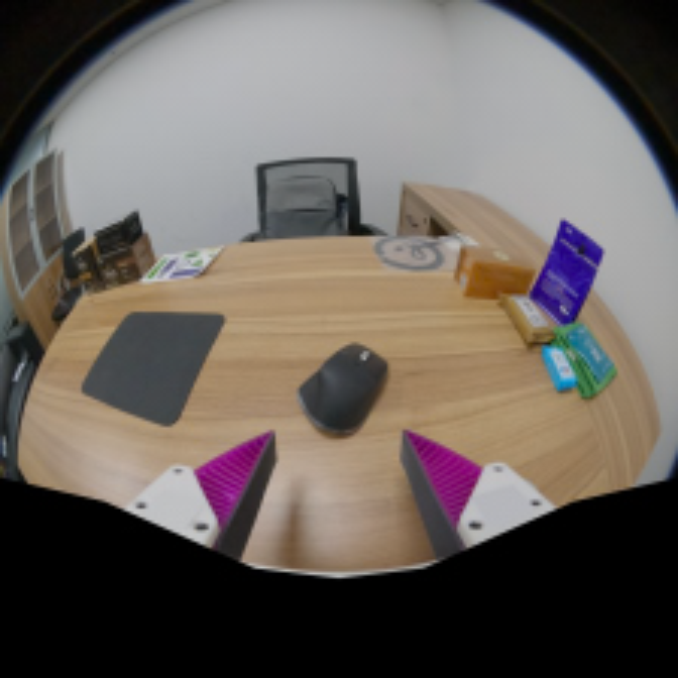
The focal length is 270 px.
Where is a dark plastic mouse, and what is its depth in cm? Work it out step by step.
Position in the image: (346, 385)
Opposite edges: (321, 365), (368, 412)
Size in pixels = √((368 − 321)² + (412 − 365)²) = 66 px
True size ≈ 7.0 cm
Depth = focal length × true size / size in pixels = 270 × 7.0 / 66 = 28.6 cm
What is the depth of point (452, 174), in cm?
141.0
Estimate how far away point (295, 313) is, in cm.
40.9
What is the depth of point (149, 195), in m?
1.305
